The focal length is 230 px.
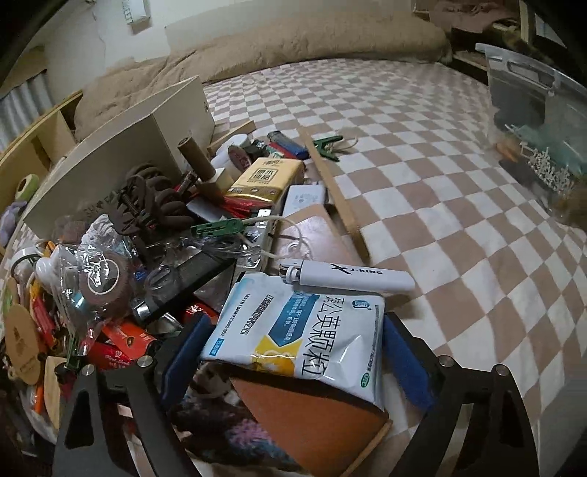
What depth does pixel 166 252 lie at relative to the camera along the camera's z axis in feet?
0.485

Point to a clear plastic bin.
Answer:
[532,110]

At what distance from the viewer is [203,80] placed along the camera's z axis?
67.3cm

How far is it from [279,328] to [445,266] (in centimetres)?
13.6

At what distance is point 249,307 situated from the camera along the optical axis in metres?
0.105

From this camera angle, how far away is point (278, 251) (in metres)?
0.153

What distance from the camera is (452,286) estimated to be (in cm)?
13.6

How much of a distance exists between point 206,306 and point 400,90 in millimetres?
601

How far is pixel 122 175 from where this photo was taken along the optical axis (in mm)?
178

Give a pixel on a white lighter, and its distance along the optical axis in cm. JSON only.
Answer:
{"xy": [348, 275], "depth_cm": 11.1}

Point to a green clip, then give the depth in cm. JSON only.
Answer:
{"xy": [216, 228], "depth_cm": 15.3}

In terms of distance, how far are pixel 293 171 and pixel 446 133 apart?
0.289 m

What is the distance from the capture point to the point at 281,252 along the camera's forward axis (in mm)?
153

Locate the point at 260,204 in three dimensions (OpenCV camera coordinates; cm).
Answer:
(-2.9, -4.1, 18.5)

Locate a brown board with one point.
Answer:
(308,422)

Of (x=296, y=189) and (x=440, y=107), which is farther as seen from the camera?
(x=440, y=107)

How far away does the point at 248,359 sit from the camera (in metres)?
0.083

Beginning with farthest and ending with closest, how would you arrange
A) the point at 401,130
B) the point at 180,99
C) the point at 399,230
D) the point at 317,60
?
the point at 317,60
the point at 401,130
the point at 180,99
the point at 399,230

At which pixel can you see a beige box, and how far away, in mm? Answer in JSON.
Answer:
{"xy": [120, 158], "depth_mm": 163}

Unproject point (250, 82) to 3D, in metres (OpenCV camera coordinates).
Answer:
(-0.144, -0.546, 0.566)

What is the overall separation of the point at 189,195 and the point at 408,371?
0.214 meters

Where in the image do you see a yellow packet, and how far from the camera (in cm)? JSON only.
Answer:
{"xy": [267, 180], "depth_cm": 20.0}

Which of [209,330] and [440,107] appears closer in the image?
[209,330]
